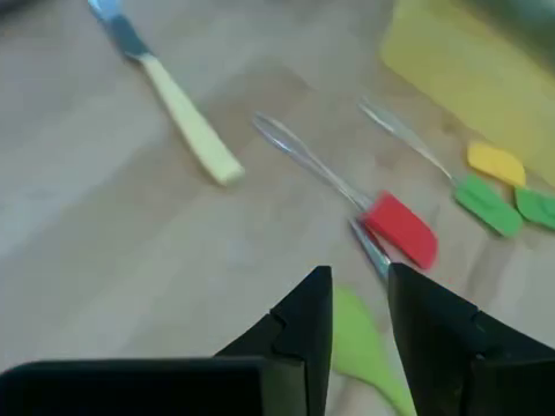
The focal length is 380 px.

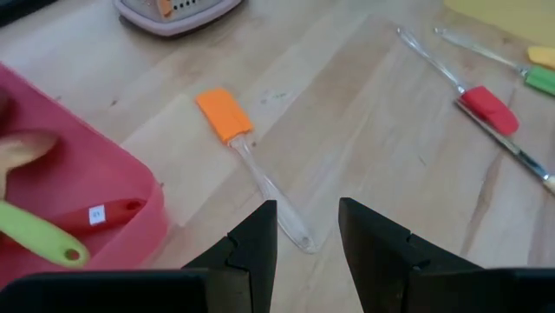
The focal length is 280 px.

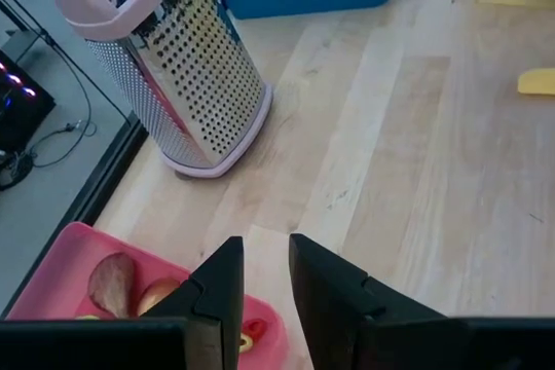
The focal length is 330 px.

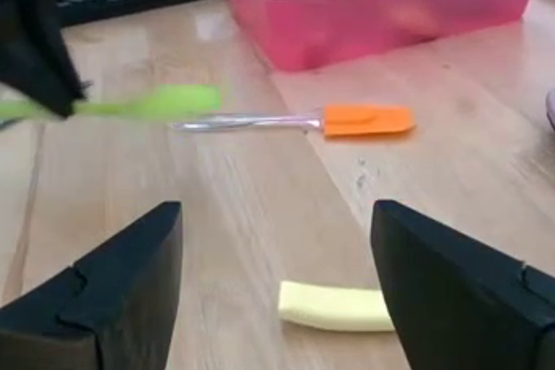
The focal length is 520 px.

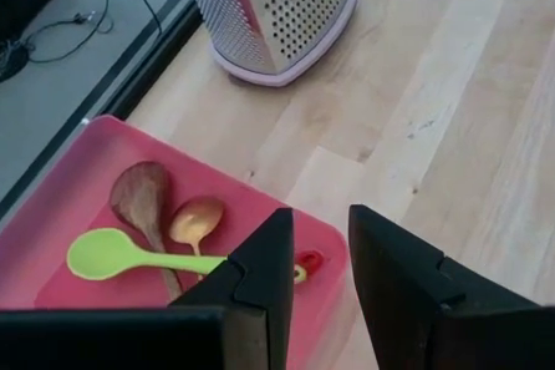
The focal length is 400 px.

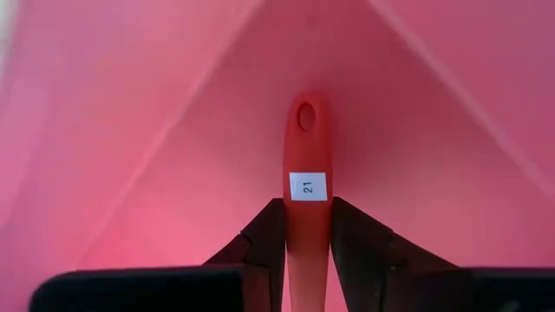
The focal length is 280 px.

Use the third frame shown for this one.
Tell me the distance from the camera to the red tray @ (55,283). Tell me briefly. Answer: Close to 38.1 centimeters.
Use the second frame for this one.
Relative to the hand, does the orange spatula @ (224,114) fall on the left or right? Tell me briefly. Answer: left
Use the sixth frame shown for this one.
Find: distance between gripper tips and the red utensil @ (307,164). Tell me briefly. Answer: The fingertips are 2.2 centimeters from the red utensil @ (307,164).
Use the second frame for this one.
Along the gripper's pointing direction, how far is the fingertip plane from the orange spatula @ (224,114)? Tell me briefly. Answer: About 17.1 centimeters, forward only.
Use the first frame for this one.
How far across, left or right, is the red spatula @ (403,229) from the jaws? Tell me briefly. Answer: Best guess: 4.8 centimeters right.
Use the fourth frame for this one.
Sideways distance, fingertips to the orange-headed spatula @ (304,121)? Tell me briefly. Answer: 4.4 centimeters right, more or less.
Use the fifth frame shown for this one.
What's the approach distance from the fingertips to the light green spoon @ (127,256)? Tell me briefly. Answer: Close to 18.8 centimeters.
